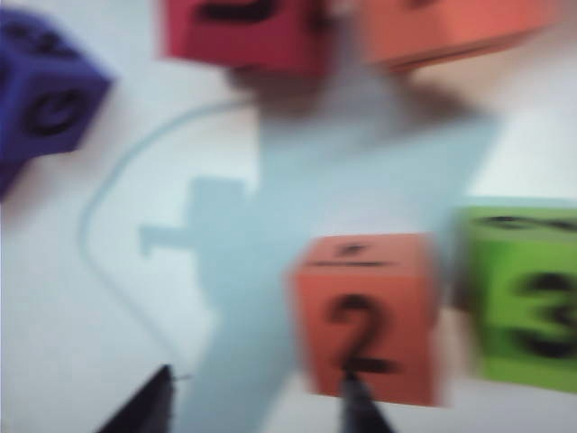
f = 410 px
> Forward distance along the gripper's axis, fingertips to the orange block at 363,288 in mm?
49
> how far left or right do the fingers have to go to be in line with the green block at 521,248
(Unit: mm)
right 78
> Along the gripper's forward direction, how far do the fingertips have left to the green block at 521,248 in mm?
43
> Do we move right or left to line up with the orange block at 363,288?
right
